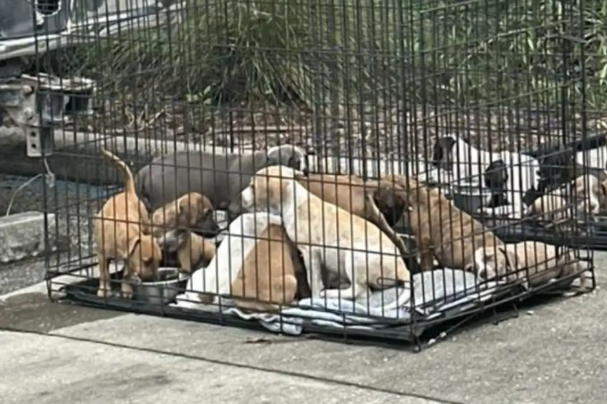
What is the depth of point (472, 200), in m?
6.691
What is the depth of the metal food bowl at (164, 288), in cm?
619.5
